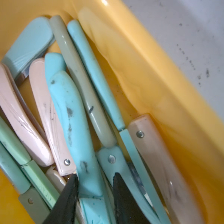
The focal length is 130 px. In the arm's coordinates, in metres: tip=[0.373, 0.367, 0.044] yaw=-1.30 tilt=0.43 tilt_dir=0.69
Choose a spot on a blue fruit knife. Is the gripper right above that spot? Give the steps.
Blue fruit knife: pixel (69, 120)
Going straight down, the gripper lands at: (94, 181)
Gap right in the picture ~ -0.017 m
Gap up in the picture ~ 0.045 m
Picture right, in the arm's axes = (cos(yaw), sin(yaw)) = (cos(-1.30), sin(-1.30)) = (0.267, -0.964)
Picture up, in the arm's axes = (-sin(yaw), cos(yaw)) = (0.964, 0.267)
Move = gap right * picture right + gap up * picture up = -0.017 * (0.267, -0.964) + 0.045 * (0.964, 0.267) = (0.039, 0.028) m
Target = tip + move = (0.373, 0.367) + (0.039, 0.028) = (0.412, 0.395) m
Length of the move = sqrt(0.039**2 + 0.028**2) = 0.048 m
Lined up (within 0.02 m)? 0.048 >= 0.02, so no
